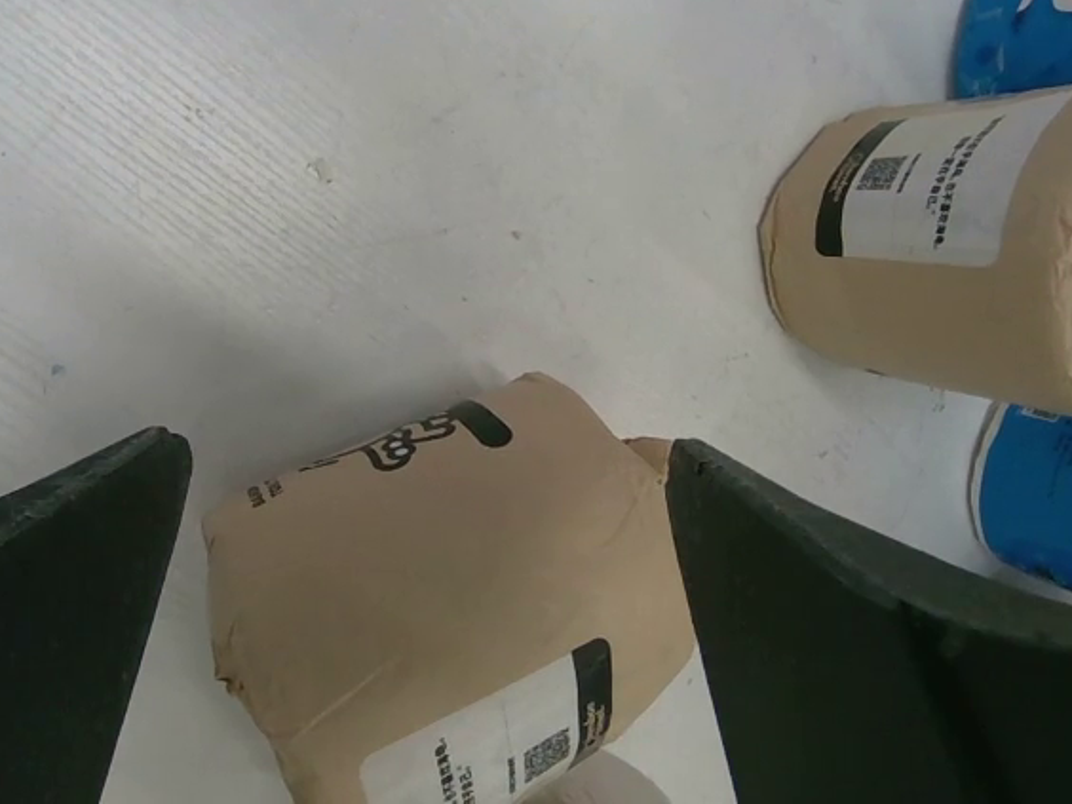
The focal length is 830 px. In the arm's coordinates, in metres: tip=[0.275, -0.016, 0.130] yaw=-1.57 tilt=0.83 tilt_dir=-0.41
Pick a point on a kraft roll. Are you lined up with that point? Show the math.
Kraft roll: at (447, 595)
Spot straight below the gripper: (282, 358)
Gap right in the picture ≈ 0.020 m
Gap up in the picture ≈ -0.045 m
Picture right, in the arm's axes = (cos(yaw), sin(yaw)) = (cos(-1.57), sin(-1.57)) = (0.001, -1.000)
Picture up, in the arm's axes = (-sin(yaw), cos(yaw)) = (1.000, 0.001)
Move = gap right × picture right + gap up × picture up = 0.020 × (0.001, -1.000) + (-0.045) × (1.000, 0.001) = (-0.045, -0.020) m
New position = tip + move = (0.275, -0.016) + (-0.045, -0.020) = (0.230, -0.036) m
Distance to move = √((-0.045)² + (-0.020)²) = 0.049 m
Lined up (within 0.02 m)? 0.049 ≥ 0.02, so no
